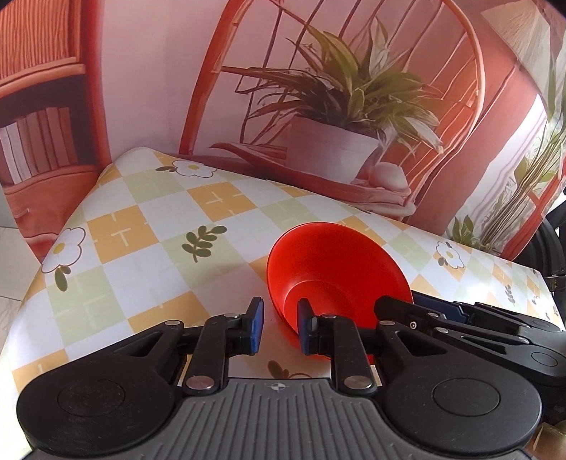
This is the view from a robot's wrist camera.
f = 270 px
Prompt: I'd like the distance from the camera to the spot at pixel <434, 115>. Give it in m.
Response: 0.33 meters, roughly.

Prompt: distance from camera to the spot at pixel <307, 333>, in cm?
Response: Roughly 10 centimeters.

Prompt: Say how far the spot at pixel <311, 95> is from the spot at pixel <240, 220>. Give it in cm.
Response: It comes to 18 centimeters.

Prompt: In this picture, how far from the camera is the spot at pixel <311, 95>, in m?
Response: The camera is 0.31 meters from the spot at pixel <311, 95>.

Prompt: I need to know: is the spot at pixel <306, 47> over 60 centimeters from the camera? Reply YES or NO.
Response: NO.

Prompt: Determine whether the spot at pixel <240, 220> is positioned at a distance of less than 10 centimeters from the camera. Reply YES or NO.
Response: NO.

